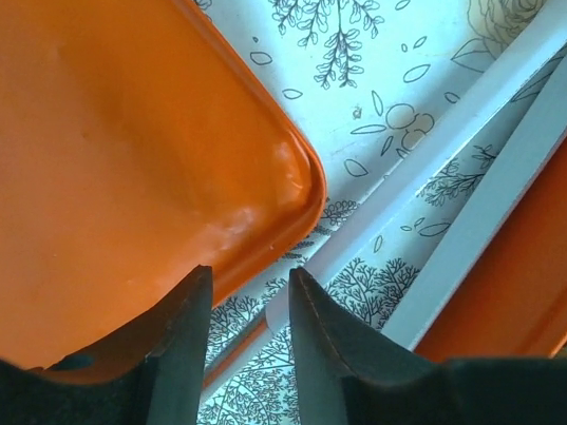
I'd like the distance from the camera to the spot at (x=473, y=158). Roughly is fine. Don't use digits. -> Sixteen centimetres
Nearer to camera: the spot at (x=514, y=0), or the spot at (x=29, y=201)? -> The spot at (x=514, y=0)
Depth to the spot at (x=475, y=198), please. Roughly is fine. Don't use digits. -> Fifteen centimetres
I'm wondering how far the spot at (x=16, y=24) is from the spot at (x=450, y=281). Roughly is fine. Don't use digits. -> Sixteen centimetres
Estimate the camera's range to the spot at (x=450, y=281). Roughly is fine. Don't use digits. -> Fifteen centimetres
